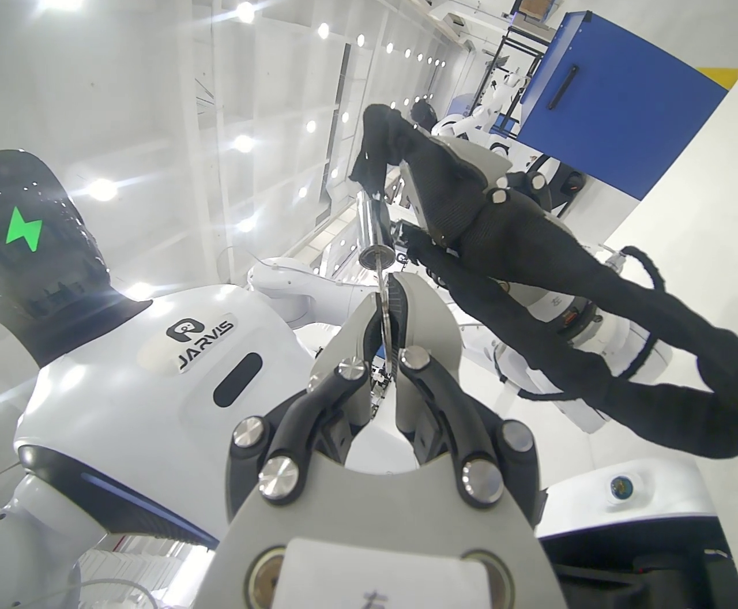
Q: Are the camera and pixel (296, 292) separated by more than 1 m? (Y/N)
A: N
Q: Need depth of pixel (167, 97) from the camera. Round it.
A: 2.6 m, roughly.
Q: Estimate how far pixel (636, 556) lies from pixel (257, 49) in the physical scene. Round it.
A: It's about 4.8 m.
Q: Please report the distance between the lens and pixel (636, 556). Round it.
A: Roughly 0.5 m from the viewpoint.
Q: Estimate how far from the lens pixel (257, 49) is. Round it.
A: I'd estimate 3.2 m.
Q: How far back from the lens is pixel (356, 63)? Round it.
A: Roughly 4.6 m.
Q: nearer the camera? pixel (324, 200) or pixel (131, 398)
A: Closer: pixel (131, 398)
